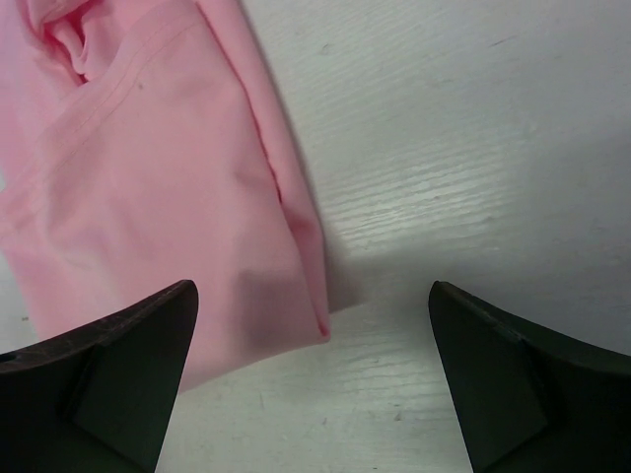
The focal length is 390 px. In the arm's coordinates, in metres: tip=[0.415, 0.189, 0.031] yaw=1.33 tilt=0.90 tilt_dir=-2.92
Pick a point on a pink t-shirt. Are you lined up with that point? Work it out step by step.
Pink t-shirt: at (150, 165)
Where the gripper would land if lowered straight down: (334, 273)
Error right in the picture ≈ -0.113 m
Error up in the picture ≈ 0.050 m
Picture right, in the arm's axes = (cos(yaw), sin(yaw)) = (cos(1.33), sin(1.33)) = (0.238, 0.971)
Picture up, in the arm's axes = (-sin(yaw), cos(yaw)) = (-0.971, 0.238)
Move = error right × picture right + error up × picture up = -0.113 × (0.238, 0.971) + 0.050 × (-0.971, 0.238) = (-0.075, -0.098) m
New position = tip + move = (0.415, 0.189) + (-0.075, -0.098) = (0.340, 0.091) m
Length of the move = √((-0.075)² + (-0.098)²) = 0.123 m
Lined up (within 0.02 m)? 0.123 ≥ 0.02, so no
